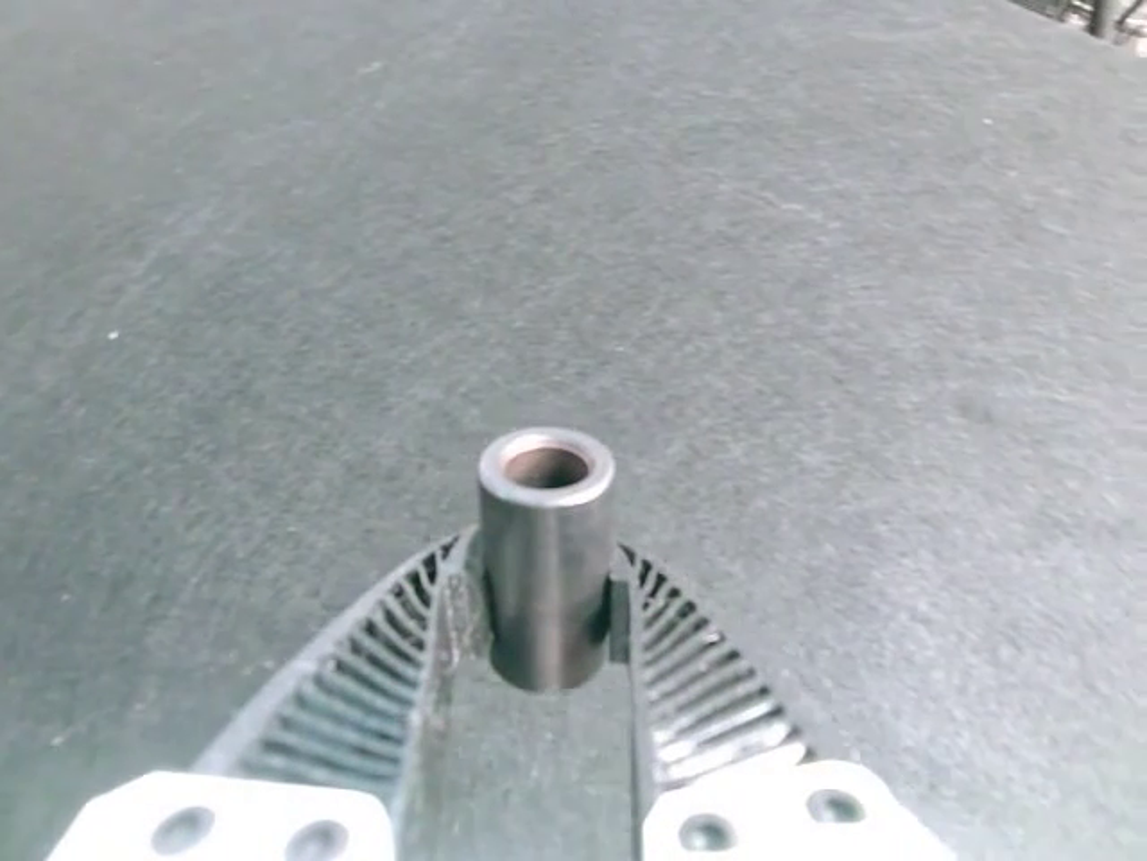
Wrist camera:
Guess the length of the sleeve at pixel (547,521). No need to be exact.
It comes to about 4 centimetres.

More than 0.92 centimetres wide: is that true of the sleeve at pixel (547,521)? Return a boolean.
true

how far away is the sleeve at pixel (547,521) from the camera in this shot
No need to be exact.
That's 11 centimetres.

